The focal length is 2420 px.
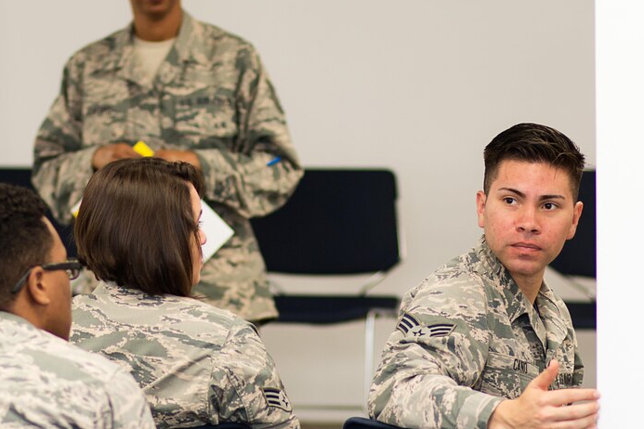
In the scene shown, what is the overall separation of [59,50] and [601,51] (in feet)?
24.1

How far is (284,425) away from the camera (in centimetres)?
448

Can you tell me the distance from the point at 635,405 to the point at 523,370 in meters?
0.97

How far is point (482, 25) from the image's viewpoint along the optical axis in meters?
10.5

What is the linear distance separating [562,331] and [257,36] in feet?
19.5

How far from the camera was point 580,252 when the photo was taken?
9721 millimetres

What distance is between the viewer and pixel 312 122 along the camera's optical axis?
10.7 metres

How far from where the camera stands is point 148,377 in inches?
170

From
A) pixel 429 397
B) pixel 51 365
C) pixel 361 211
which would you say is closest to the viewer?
pixel 51 365

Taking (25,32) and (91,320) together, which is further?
(25,32)

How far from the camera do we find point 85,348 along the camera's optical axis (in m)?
4.39

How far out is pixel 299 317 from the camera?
9080 mm

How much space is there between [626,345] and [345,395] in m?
7.35

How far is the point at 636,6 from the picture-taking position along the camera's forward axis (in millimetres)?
3626

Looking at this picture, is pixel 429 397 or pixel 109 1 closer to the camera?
pixel 429 397

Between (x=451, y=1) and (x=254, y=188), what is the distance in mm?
3027

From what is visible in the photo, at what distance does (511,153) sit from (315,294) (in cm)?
524

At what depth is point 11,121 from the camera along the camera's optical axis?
10862 millimetres

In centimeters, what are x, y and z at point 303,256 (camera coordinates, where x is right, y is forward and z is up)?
(-8, 1001, -18)

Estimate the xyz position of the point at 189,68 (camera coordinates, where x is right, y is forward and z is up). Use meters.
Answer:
(-0.43, 7.87, 0.48)

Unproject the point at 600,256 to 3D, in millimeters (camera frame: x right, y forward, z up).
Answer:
(420, 3650, -64)

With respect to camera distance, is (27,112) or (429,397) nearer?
(429,397)

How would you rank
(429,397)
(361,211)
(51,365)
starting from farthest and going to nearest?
1. (361,211)
2. (429,397)
3. (51,365)
